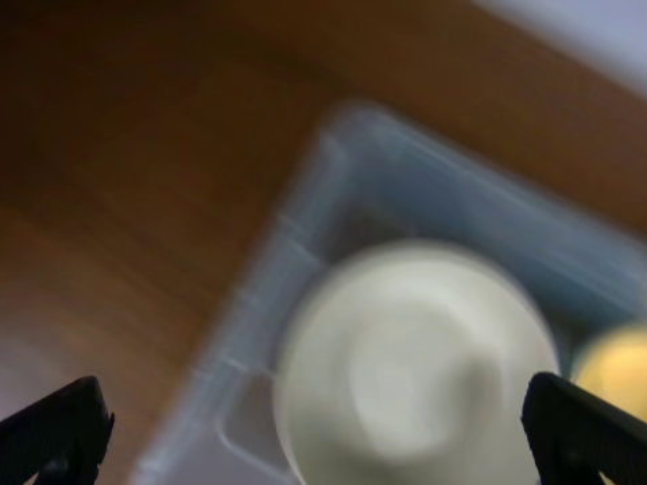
straight-line distance the surface at (x=121, y=438) to the surface at (x=514, y=381) - 327 mm
depth of the surface at (x=85, y=85) - 424 mm
the surface at (x=263, y=55) depth value - 435 mm
closer to camera (the surface at (x=514, y=381) vs the surface at (x=514, y=70)) - The surface at (x=514, y=381)
camera depth of the surface at (x=121, y=438) - 367 mm
